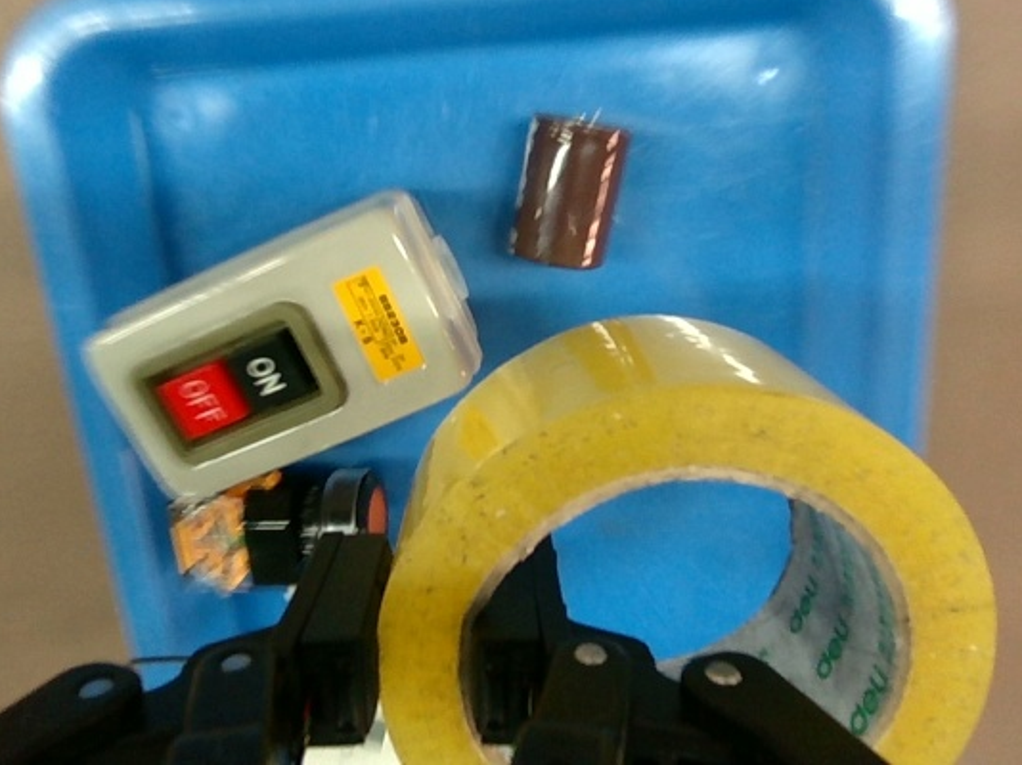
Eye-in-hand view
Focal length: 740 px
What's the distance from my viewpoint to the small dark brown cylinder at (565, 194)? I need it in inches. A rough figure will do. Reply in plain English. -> In camera coordinates, the small dark brown cylinder at (565, 194) has a depth of 8 in.
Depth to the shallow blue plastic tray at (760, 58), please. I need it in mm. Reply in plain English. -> From the lens, the shallow blue plastic tray at (760, 58) is about 225 mm away.
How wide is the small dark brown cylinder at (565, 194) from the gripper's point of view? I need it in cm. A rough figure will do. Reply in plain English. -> The small dark brown cylinder at (565, 194) is approximately 3 cm in width.
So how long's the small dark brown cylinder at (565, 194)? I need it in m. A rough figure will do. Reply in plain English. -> Along its longest axis, the small dark brown cylinder at (565, 194) measures 0.04 m.
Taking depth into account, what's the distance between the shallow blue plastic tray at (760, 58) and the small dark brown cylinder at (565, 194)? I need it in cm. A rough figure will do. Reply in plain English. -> Going straight from the shallow blue plastic tray at (760, 58) to the small dark brown cylinder at (565, 194) covers 8 cm.
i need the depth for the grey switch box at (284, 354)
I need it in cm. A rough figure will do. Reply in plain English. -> Looking through the camera, the grey switch box at (284, 354) is about 20 cm away.
